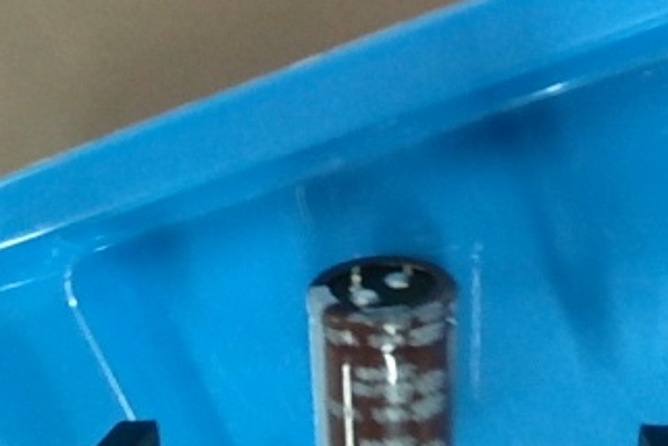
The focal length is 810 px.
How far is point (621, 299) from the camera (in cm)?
17.1
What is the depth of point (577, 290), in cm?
17.3
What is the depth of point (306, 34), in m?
0.169
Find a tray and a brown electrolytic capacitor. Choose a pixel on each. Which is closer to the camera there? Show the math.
Tray: pixel (404, 53), depth ≈ 13.2 cm
Brown electrolytic capacitor: pixel (386, 384), depth ≈ 15.8 cm
Depths: 13.2 < 15.8
Answer: tray
